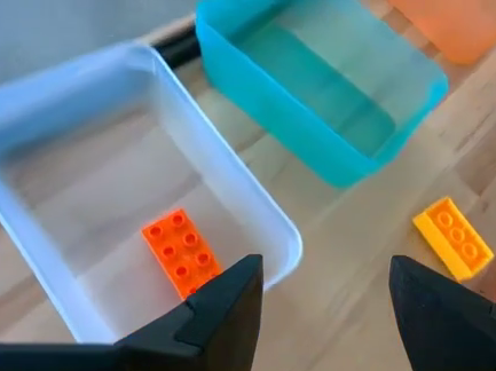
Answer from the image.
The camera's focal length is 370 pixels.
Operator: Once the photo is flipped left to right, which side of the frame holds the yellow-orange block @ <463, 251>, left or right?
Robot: left
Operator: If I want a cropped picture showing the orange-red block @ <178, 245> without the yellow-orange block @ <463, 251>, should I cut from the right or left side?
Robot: right
